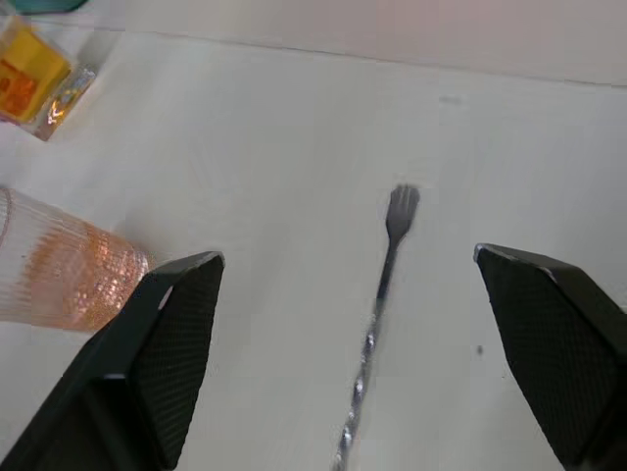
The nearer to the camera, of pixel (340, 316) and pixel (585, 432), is pixel (585, 432).
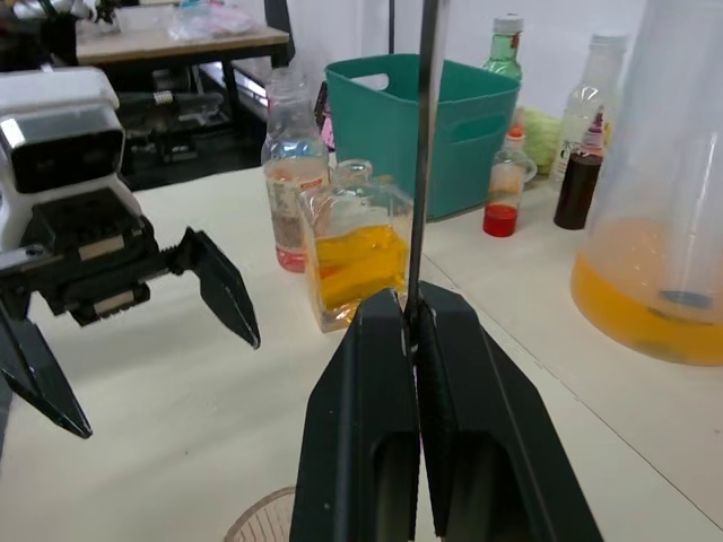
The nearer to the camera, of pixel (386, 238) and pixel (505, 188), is pixel (386, 238).
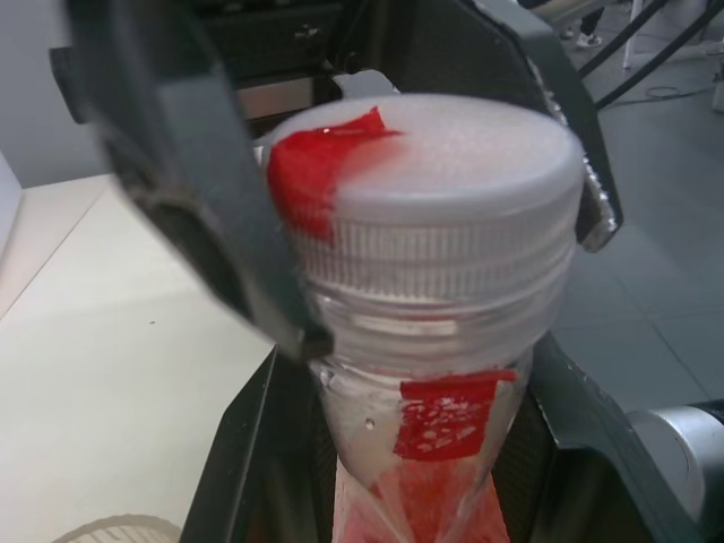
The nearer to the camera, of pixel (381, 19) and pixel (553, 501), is pixel (553, 501).
